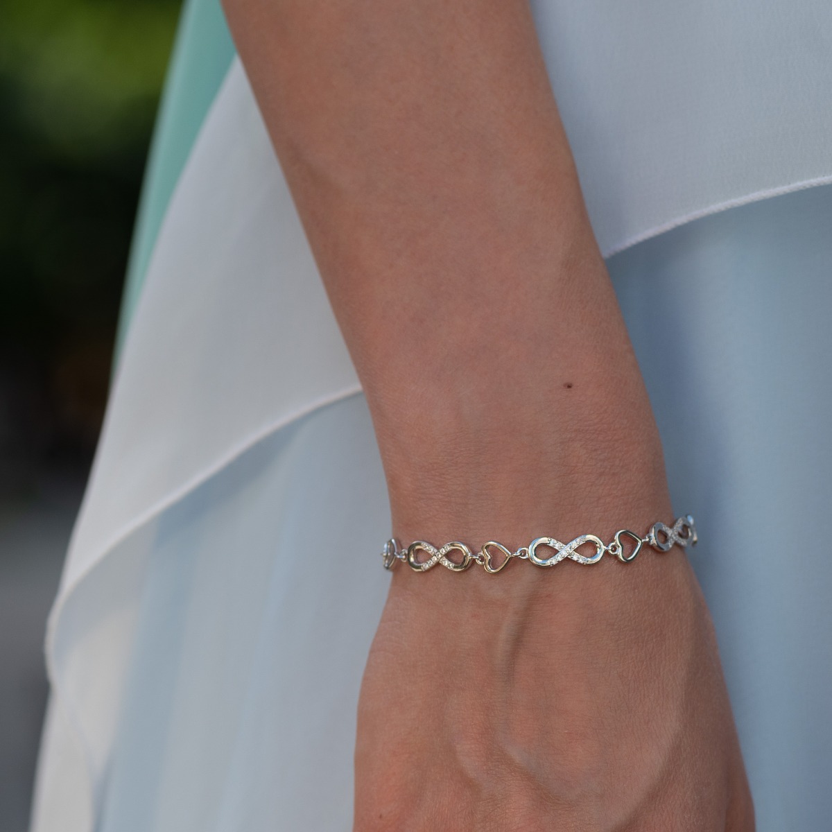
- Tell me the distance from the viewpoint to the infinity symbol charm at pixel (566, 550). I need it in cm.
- Roughly 28.5 centimeters.
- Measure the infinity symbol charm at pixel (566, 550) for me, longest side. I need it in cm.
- Roughly 1.5 centimeters.
